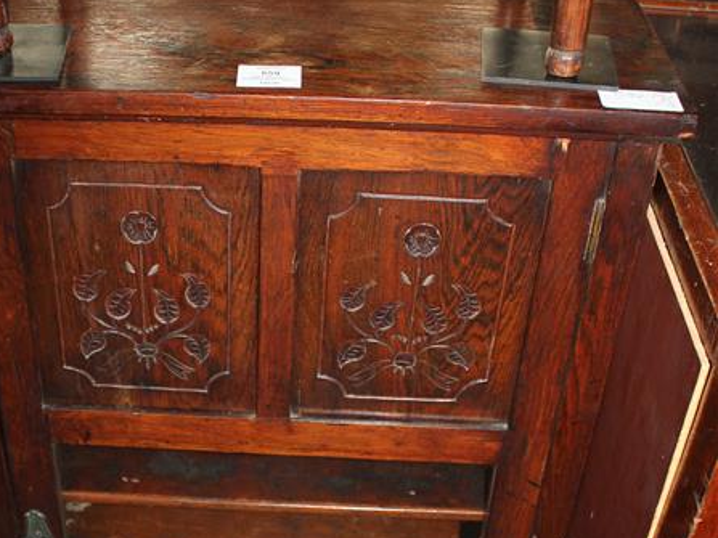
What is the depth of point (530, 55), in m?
0.84
